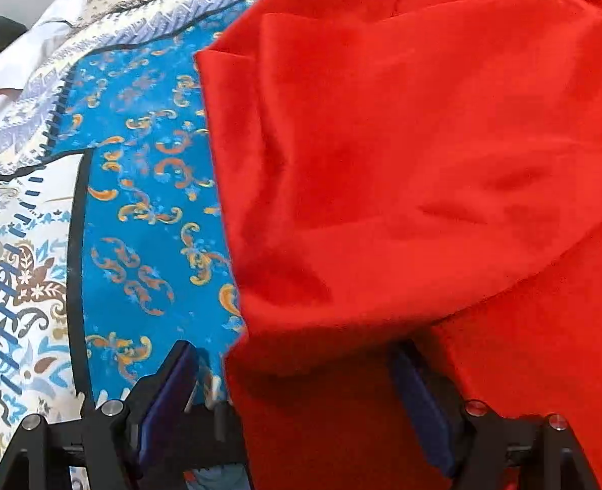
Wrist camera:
How far are point 208,61 and the blue patterned bedspread located at 132,222 from each other? Roughly is fine. Reply in plain English. -> From point 208,61 to the blue patterned bedspread located at 132,222 it is 116 mm.
How far are point 450,442 and point 459,484 from each other? Roughly is fine. Reply in plain English. -> From point 450,442 to point 459,484 it is 17 mm.
How far are point 328,178 and point 153,351 from each other? Roughly is fine. Reply in plain English. -> From point 328,178 to point 153,351 it is 107 mm.
How far are point 177,387 and point 275,66 from each other? Roughly is fine. Reply in plain English. -> From point 177,387 to point 275,66 it is 150 mm.
how far away is the blue patterned bedspread located at 132,222 from the camera in this shot
Roughly is fine. Reply in plain English. -> The blue patterned bedspread located at 132,222 sits 136 mm from the camera.
Nearer to camera: point 177,387, or point 459,484? Reply in plain English. -> Between point 177,387 and point 459,484, the one more in the foreground is point 459,484.
please estimate depth for point 328,178
Roughly is fine. Reply in plain English. -> Judging by eye, point 328,178 is 132 mm from the camera.
